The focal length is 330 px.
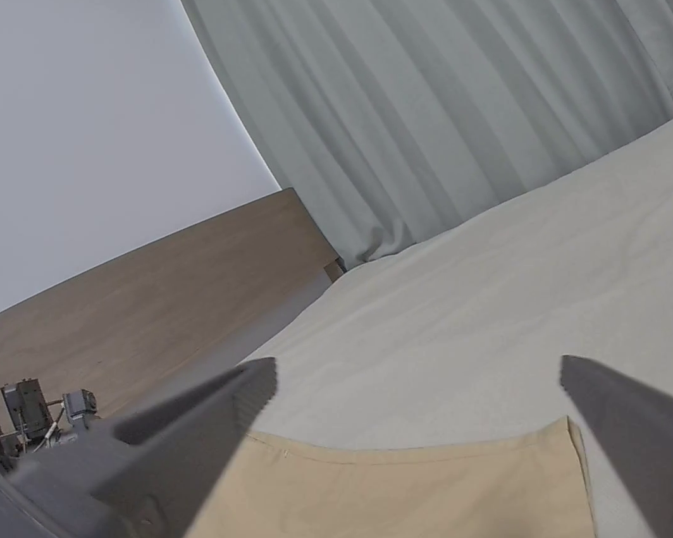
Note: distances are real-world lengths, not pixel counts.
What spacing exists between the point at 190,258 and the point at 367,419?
38.17 inches

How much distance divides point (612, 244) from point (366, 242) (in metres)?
1.045

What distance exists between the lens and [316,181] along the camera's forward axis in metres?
1.339

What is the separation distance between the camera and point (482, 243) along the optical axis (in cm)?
70.0

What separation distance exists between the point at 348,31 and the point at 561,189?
0.871 meters

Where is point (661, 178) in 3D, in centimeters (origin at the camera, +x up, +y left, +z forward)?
(11.8, -50.0, 33.4)

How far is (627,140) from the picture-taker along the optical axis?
0.620 m

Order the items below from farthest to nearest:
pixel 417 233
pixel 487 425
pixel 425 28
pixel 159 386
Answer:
pixel 417 233 → pixel 159 386 → pixel 425 28 → pixel 487 425

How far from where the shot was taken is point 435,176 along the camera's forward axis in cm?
104.5

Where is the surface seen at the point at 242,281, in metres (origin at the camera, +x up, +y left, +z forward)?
(-0.049, 0.344, 1.230)

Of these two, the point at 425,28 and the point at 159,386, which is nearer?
the point at 425,28

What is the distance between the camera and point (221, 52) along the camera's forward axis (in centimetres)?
132.4

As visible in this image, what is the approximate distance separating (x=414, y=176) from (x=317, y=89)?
519 mm

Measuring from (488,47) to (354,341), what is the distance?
0.865m

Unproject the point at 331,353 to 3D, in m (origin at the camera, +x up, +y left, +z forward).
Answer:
(-0.166, 0.013, 0.658)

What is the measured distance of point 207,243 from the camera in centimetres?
120.4

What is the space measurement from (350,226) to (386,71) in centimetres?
62.5

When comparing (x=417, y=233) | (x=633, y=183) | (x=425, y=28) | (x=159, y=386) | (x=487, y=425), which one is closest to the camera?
(x=487, y=425)

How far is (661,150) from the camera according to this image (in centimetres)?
40.6

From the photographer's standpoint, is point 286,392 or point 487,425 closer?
point 487,425

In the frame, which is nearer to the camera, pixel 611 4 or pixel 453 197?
pixel 611 4

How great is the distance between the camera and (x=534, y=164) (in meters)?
0.815

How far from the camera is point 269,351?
957 mm
